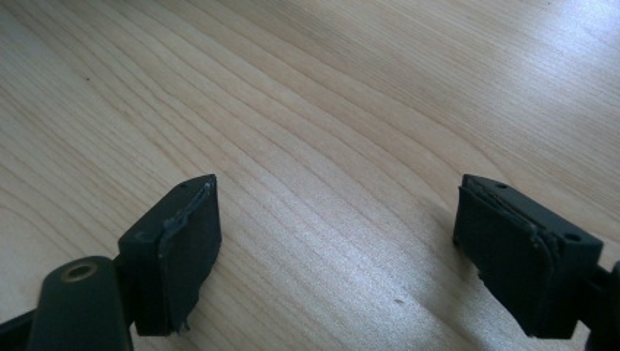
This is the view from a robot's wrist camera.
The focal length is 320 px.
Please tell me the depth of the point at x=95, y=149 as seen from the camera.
The point at x=95, y=149 sits about 12.1 centimeters away.
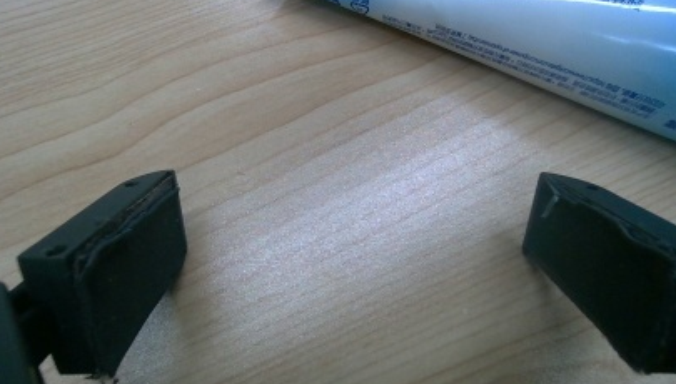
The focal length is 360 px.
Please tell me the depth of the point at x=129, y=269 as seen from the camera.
The point at x=129, y=269 sits about 6.5 centimeters away.
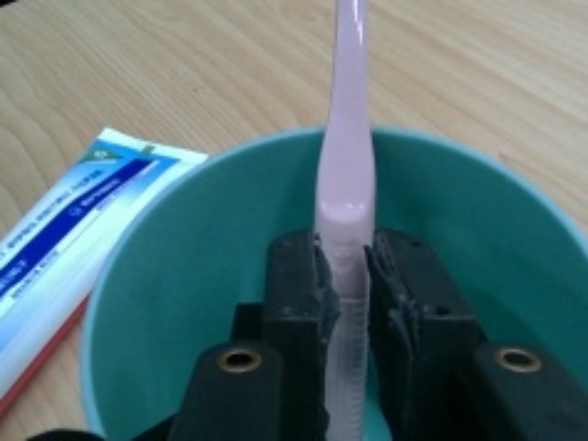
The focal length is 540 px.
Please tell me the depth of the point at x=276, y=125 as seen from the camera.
The point at x=276, y=125 sits about 27.4 centimeters away.
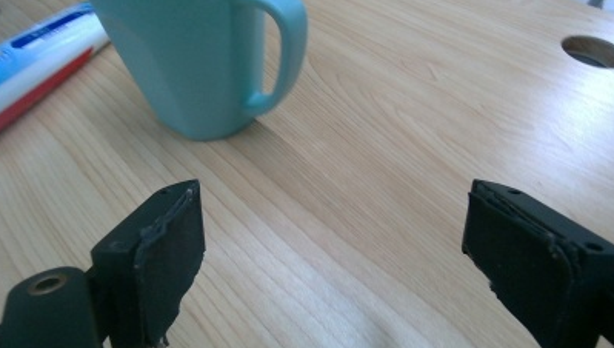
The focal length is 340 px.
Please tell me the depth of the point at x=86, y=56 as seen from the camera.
The point at x=86, y=56 sits about 25.5 centimeters away.
